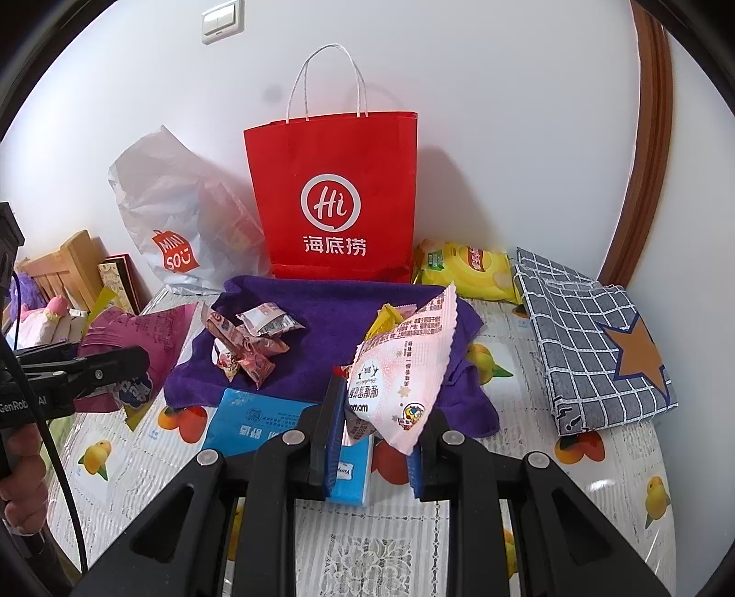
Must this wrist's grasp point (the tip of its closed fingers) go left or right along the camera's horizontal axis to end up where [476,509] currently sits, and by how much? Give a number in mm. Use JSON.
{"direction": "right", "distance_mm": 22}

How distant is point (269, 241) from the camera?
1.351 feet

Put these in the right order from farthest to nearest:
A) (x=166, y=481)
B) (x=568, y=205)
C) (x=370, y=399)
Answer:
(x=568, y=205) → (x=166, y=481) → (x=370, y=399)

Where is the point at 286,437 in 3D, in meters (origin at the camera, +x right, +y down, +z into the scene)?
(-0.026, 0.038, 0.077)

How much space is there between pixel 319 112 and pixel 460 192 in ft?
0.910

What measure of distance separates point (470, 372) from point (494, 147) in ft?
1.204

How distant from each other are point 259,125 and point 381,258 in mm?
331

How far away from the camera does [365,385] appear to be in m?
0.098

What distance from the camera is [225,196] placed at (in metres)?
0.391

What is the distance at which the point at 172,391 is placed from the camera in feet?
0.918

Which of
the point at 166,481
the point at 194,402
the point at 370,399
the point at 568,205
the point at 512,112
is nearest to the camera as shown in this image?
the point at 370,399

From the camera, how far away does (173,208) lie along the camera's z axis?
1.057ft

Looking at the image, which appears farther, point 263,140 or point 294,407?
point 263,140

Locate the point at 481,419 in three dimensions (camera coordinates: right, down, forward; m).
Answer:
(0.117, 0.117, 0.276)

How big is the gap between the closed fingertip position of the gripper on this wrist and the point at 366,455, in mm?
115

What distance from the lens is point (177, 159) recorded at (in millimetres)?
299

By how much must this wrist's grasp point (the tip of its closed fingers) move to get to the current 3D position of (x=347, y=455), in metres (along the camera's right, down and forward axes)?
(-0.022, 0.080, 0.081)

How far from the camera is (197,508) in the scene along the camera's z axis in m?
0.045

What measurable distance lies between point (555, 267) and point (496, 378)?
309mm

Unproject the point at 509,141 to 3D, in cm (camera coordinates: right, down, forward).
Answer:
(23.0, -28.9, 37.3)

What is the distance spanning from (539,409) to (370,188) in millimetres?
348

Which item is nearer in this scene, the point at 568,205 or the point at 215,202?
the point at 215,202

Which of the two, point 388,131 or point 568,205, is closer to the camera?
point 388,131

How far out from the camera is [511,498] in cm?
6.2

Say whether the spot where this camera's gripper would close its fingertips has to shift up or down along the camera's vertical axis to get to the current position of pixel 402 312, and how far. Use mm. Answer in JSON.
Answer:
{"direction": "up", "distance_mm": 37}

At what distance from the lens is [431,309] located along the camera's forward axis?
0.093 meters

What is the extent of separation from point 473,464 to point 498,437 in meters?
0.252
